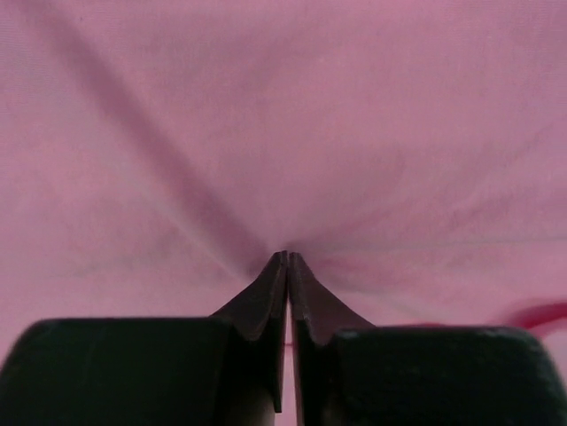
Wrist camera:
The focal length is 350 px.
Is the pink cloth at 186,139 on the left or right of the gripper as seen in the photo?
Left
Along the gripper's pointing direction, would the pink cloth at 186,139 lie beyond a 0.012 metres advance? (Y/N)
Y
